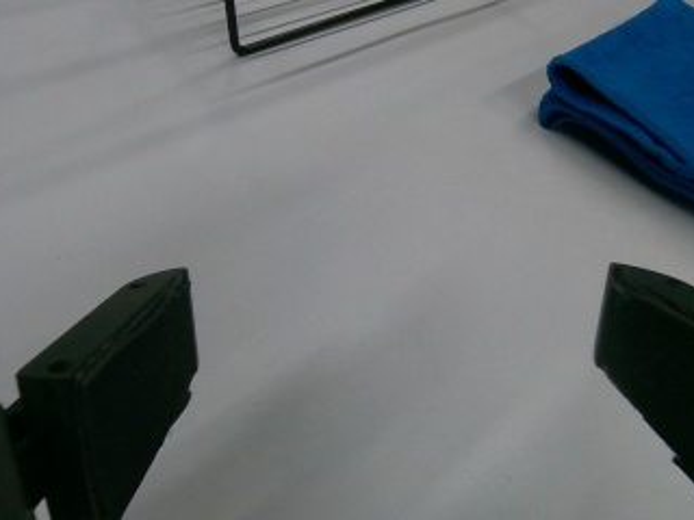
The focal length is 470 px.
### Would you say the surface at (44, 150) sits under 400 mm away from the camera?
Yes.

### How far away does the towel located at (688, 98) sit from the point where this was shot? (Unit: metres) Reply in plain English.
The camera is separated from the towel located at (688, 98) by 0.225 m.

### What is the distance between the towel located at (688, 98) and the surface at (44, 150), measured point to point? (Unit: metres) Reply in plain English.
Measured in 3D, the distance from the towel located at (688, 98) to the surface at (44, 150) is 0.288 m.

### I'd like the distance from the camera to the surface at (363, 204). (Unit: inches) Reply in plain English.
Measured from the camera, the surface at (363, 204) is 7.2 in away.

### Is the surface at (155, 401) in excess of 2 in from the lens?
Yes.

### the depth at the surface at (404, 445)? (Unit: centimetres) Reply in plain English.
The distance between the lens and the surface at (404, 445) is 13.1 cm.

